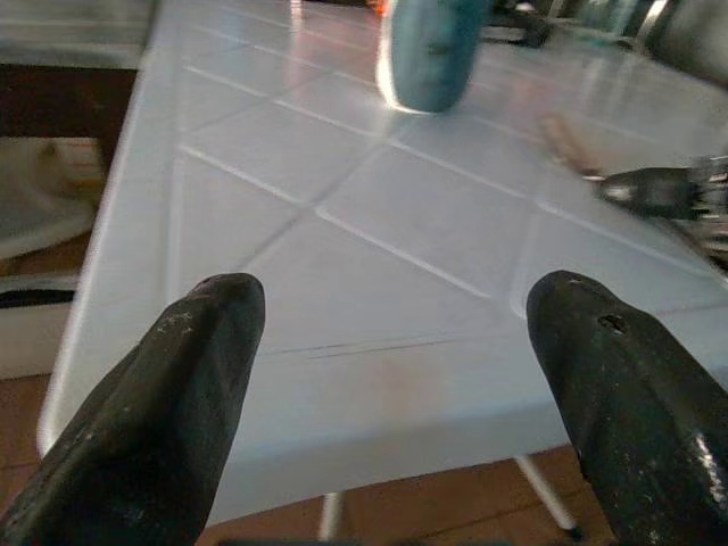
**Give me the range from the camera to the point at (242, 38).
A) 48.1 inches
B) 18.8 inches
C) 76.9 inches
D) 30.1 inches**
B

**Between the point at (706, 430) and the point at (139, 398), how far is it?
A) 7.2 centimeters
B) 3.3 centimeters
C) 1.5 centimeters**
A

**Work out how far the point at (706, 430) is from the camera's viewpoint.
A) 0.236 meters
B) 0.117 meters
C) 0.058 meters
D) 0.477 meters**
C

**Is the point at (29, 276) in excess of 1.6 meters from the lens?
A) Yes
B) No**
B

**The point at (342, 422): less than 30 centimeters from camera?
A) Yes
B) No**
A

